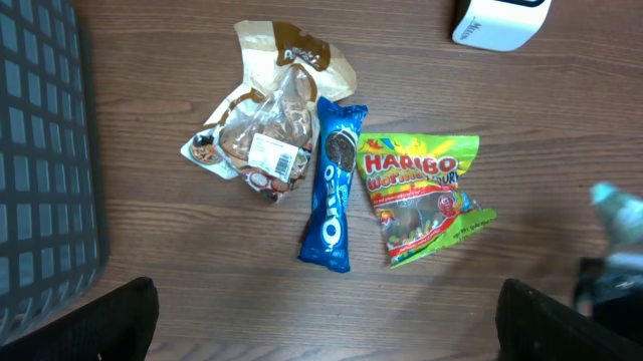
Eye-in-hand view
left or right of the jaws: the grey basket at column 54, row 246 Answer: The answer is left.
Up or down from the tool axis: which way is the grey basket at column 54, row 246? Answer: It's down.
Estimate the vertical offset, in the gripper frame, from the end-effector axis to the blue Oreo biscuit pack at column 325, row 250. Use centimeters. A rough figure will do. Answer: Shift 15 cm down.
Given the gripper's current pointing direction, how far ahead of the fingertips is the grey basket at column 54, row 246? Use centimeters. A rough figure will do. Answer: Close to 15 cm.
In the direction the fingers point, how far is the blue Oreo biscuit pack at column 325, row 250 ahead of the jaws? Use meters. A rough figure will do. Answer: Approximately 0.22 m.
